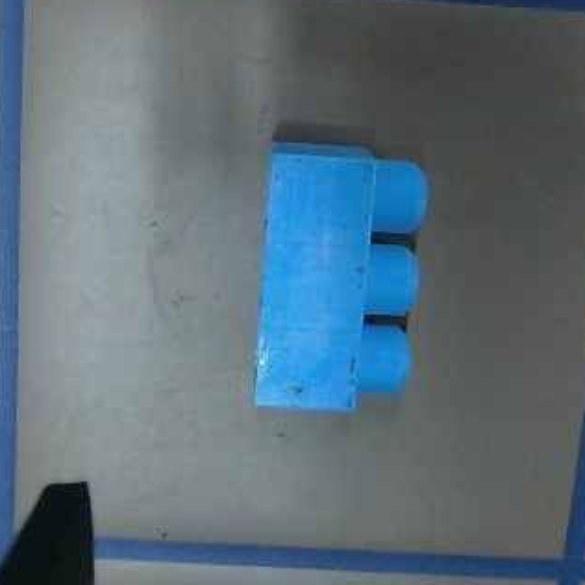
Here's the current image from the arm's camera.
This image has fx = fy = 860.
the blue block at pixel [334, 298] est. width (millimeters)	59
lens-to-blue block at pixel [334, 298] distance (millimeters)	310
the blue block at pixel [334, 298] measured length (millimeters)	97
